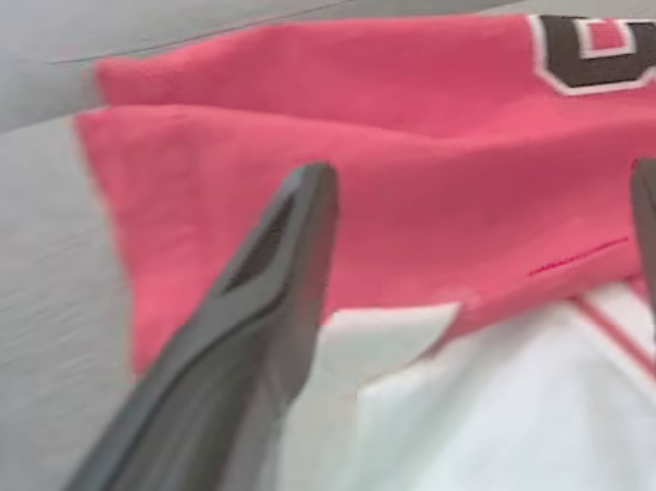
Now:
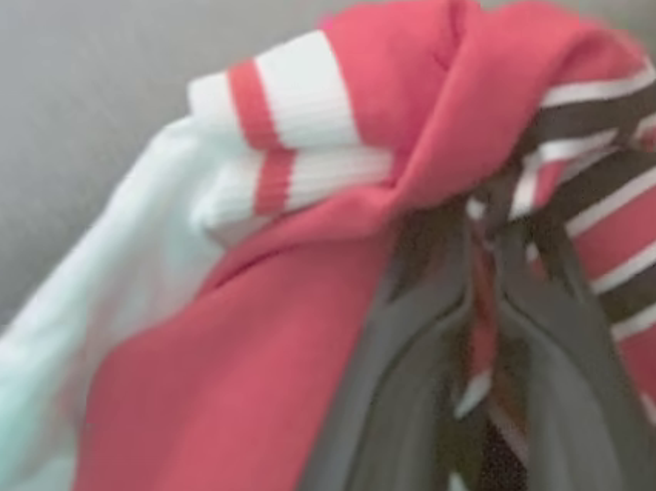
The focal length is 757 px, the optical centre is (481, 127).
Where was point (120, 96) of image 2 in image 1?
out of view
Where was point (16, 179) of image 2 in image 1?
[79, 32]
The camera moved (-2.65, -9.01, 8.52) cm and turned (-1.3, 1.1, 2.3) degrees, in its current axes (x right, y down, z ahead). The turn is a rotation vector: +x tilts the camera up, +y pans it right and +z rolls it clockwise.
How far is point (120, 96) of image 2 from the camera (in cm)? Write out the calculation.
Match in image 1: out of view, so can't triangulate
Estimated depth ≈ 43.8 cm
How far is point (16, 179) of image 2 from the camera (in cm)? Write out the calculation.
Match in image 1: (79, 32)
Lens distortion: small
Without the rotation = (79, 32) rotated by (1.3, -1.1, -2.3) degrees = (55, 30)
Disparity in y = 30 − 179 = -149 px
Pixels from centre = 30 − 127 = -97 px
Depth = (focal length × move down − pixels from centre × move ahead) / disparity = (757 × (-9.01) − (-97) × 8.52) / (-149) = (-6820.57 − (-826.44)) / (-149) = -5994.13 / (-149) = 40.2 cm
